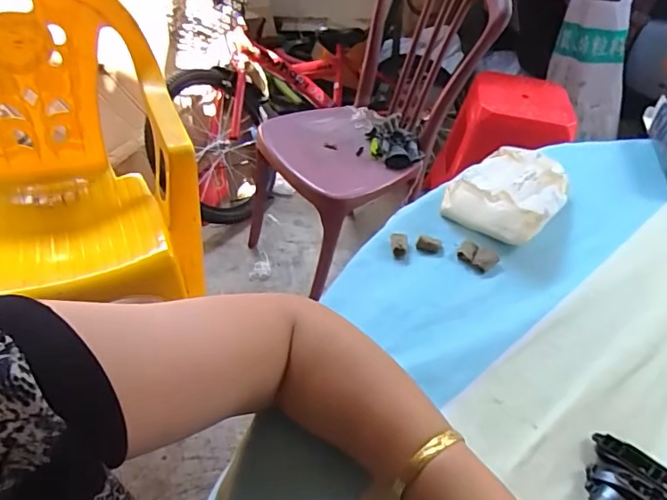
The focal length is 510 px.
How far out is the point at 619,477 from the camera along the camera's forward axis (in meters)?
0.35

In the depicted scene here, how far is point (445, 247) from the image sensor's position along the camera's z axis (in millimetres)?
516

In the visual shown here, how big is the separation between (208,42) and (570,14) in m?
1.45

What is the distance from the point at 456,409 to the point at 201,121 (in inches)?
66.72

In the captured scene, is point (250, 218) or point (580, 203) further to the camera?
point (250, 218)

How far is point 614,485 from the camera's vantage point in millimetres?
344

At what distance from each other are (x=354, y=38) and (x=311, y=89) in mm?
345

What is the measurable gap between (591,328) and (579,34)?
206.8 cm

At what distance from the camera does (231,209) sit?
1.83 m

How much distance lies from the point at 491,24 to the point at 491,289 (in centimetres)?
90.8

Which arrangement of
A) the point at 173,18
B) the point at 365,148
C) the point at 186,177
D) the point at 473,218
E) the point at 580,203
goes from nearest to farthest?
the point at 473,218 < the point at 580,203 < the point at 186,177 < the point at 365,148 < the point at 173,18

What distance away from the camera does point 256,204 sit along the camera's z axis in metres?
1.90

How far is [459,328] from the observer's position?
1.466 ft

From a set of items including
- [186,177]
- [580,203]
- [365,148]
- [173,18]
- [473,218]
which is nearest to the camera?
[473,218]

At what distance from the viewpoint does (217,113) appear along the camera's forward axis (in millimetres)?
1901

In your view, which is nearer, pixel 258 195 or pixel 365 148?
pixel 365 148

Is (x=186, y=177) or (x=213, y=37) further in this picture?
(x=213, y=37)

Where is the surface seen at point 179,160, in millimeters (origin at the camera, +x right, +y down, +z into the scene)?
(-321, -187, 1058)

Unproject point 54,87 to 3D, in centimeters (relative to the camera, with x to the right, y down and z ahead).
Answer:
(-67.7, -39.3, 123.4)

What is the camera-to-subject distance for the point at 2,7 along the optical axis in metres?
1.12

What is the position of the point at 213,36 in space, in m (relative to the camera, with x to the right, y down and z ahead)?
(-0.429, -0.764, 1.815)

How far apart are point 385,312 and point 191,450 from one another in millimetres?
922

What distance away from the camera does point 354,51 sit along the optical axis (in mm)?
2161
